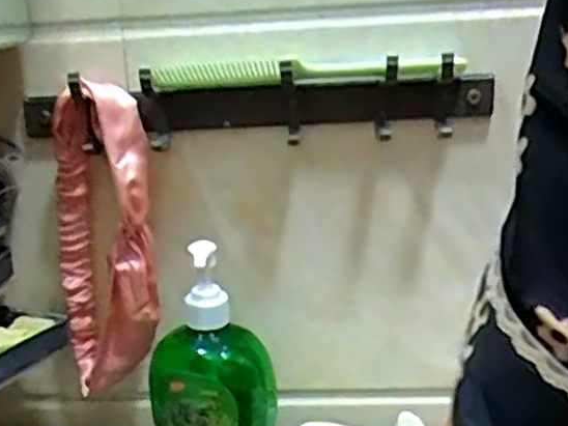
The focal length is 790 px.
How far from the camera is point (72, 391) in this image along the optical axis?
64.4cm

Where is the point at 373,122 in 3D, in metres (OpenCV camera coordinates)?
(0.064, -0.064, 0.564)

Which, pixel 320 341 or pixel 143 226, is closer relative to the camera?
pixel 143 226

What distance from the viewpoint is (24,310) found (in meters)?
0.61

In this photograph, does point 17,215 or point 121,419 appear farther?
point 121,419

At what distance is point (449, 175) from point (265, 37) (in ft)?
0.54

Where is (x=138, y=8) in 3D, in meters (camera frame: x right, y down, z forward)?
(-0.103, -0.145, 0.554)

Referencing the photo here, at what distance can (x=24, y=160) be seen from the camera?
576mm

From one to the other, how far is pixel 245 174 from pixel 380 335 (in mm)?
172

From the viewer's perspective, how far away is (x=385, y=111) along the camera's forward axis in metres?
0.56

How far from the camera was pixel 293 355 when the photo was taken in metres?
0.62

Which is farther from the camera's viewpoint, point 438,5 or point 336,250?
point 336,250

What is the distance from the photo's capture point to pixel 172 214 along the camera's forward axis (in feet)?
1.83

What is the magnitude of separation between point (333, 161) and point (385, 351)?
0.17 m

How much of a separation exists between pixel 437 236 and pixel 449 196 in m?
0.03

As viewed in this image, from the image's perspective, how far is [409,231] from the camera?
23.51 inches

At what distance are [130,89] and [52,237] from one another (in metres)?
0.14

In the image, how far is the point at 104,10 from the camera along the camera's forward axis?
1.783ft

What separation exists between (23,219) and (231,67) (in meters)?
0.20

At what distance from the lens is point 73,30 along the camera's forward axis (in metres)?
0.54

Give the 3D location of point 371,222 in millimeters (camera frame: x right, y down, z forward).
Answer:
(66, 7, 595)
